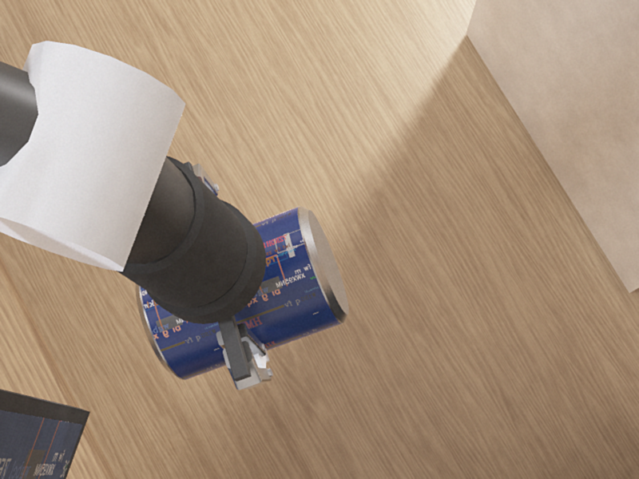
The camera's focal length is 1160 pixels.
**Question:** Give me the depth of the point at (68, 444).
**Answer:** The picture puts the point at (68, 444) at a depth of 0.712 m.

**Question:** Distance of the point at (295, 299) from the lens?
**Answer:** The point at (295, 299) appears at a camera distance of 0.654 m.

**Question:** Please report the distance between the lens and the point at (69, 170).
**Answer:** From the viewpoint of this photo, the point at (69, 170) is 0.444 m away.

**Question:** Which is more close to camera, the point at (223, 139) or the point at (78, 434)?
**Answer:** Of the point at (223, 139) and the point at (78, 434), the camera is closer to the point at (78, 434).

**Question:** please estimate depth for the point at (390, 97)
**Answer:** The point at (390, 97) is at a depth of 1.746 m.

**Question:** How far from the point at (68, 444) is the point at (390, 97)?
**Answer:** The point at (390, 97) and the point at (68, 444) are 1.120 m apart.

